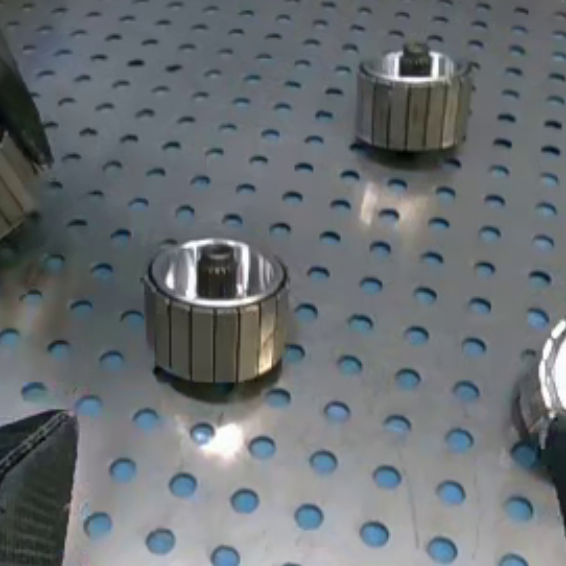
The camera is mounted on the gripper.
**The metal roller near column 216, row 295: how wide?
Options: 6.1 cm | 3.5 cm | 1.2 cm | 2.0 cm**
3.5 cm

